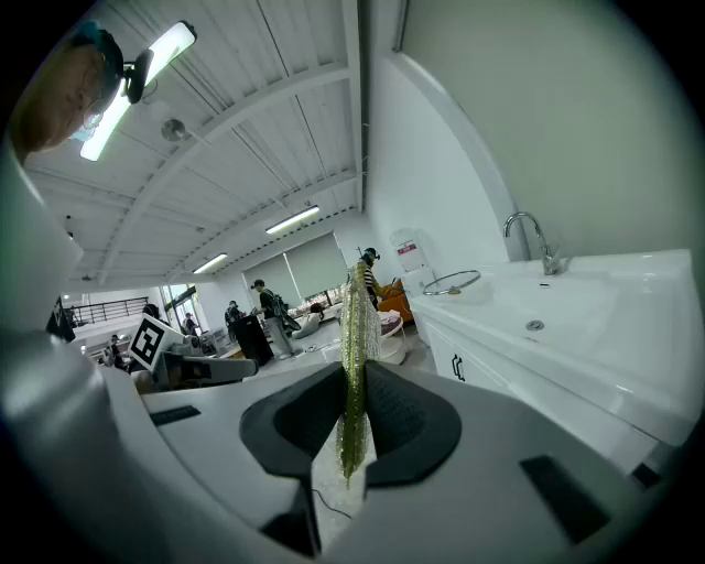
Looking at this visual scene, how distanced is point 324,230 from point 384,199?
2.633 m

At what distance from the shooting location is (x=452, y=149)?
724 millimetres

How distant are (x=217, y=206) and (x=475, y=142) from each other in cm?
337.4

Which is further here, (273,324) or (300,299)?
(300,299)

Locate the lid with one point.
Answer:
(453, 283)

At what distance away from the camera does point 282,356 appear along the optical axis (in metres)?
3.157

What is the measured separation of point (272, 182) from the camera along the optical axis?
231.9 centimetres

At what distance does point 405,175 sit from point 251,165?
2.004 m

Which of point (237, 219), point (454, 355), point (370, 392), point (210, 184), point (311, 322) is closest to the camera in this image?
point (370, 392)

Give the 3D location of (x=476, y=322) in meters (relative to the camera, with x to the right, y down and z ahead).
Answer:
(0.338, 0.120, 0.395)

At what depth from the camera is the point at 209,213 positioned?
2.223m

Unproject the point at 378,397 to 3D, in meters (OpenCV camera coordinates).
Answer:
(0.014, 0.069, 0.084)

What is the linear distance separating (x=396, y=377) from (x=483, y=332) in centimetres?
42.0

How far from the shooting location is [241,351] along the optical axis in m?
2.953

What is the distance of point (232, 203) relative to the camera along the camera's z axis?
2321 mm

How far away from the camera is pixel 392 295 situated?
240.6 centimetres

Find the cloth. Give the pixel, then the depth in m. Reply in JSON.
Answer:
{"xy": [356, 362], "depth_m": 0.096}

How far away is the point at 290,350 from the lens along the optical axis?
3.259 m

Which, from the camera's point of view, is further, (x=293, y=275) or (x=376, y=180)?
(x=293, y=275)
